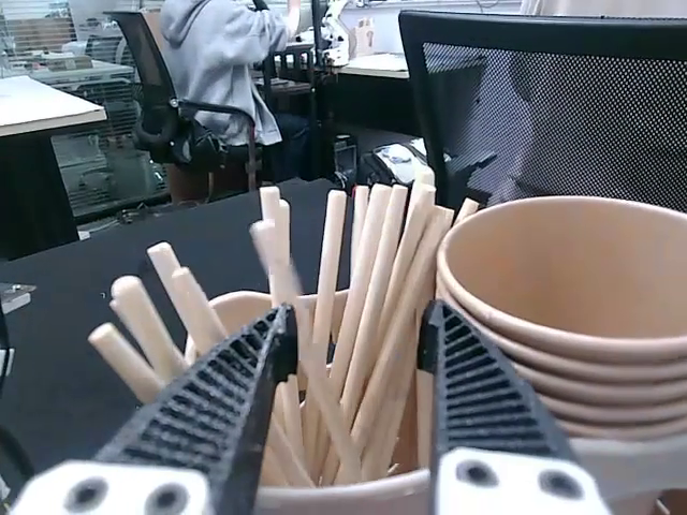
how much farther the surface at x=329, y=26 is than the surface at x=684, y=365 ... 1.6 meters
farther target (the surface at x=333, y=59, the surface at x=52, y=57) ... the surface at x=52, y=57
the surface at x=154, y=203 z distance from camera ... 2.1 meters
distance from the surface at x=52, y=57 to the surface at x=31, y=371 ... 2.2 meters
the surface at x=31, y=371 depth estimate ... 0.4 meters
camera depth of the surface at x=510, y=134 ... 0.6 meters
